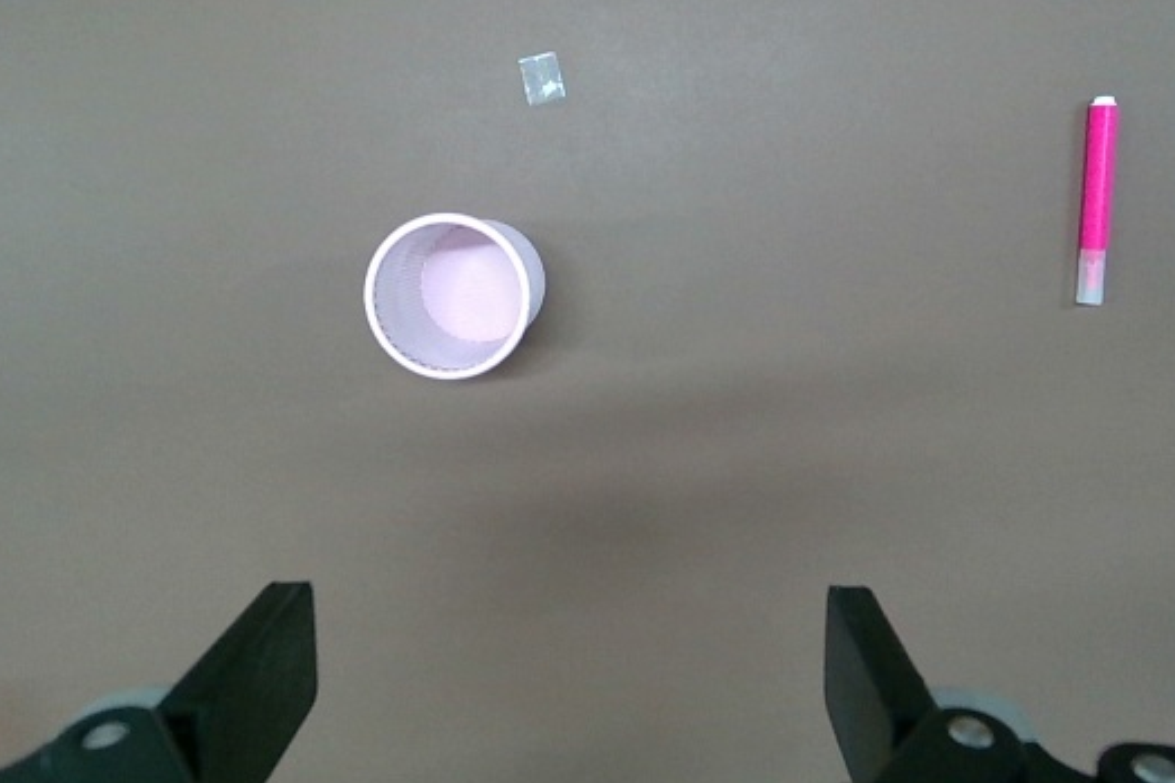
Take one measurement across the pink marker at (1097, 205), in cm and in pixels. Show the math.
True size ≈ 13.0 cm
Endpoints: (1090, 304), (1105, 96)
Apparent size = √((1105 − 1090)² + (304 − 96)²) = 209 px
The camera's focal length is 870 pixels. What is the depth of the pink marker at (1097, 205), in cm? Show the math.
Depth = focal length × true size / apparent size = 870 × 13.0 / 209 = 54.1 cm
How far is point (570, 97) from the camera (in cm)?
54.4
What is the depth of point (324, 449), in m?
0.571
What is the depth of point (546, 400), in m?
0.565
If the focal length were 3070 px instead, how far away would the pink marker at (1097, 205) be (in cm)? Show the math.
Depth = focal length × true size / apparent size = 3070 × 13.0 / 209 = 191.0 cm
